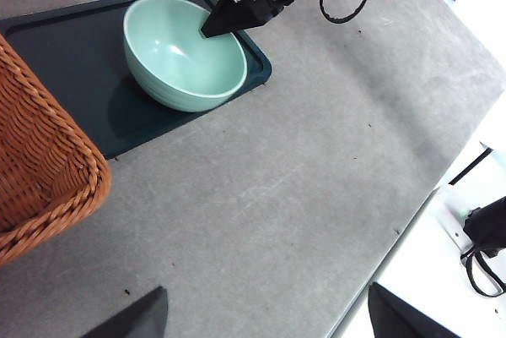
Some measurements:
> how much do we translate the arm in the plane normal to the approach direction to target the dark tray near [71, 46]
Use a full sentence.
To aim the arm at the dark tray, jog it 19.5 cm left and 8.3 cm up.
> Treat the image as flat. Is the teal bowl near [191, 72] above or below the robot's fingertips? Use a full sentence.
In the image, the teal bowl near [191, 72] is above the robot's fingertips.
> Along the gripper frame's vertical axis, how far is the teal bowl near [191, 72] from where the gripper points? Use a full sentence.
In gripper coordinates, the vertical correction needed to align with the teal bowl near [191, 72] is 5.8 cm up.
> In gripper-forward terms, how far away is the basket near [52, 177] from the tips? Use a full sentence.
Along where the gripper points, the separation between its tips and the basket is 17.9 cm.
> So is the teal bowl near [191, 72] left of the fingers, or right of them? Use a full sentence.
From the hand's current position, the teal bowl is to the left.
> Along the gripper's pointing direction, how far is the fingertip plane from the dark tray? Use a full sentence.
Along where the gripper points, the separation between its tips and the dark tray is 30.2 cm.
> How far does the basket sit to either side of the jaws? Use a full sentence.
The lateral offset of the basket from the gripper fingertips is 16.7 cm left.
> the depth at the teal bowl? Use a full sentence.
From the look of it, the teal bowl is 42.3 cm from the camera.
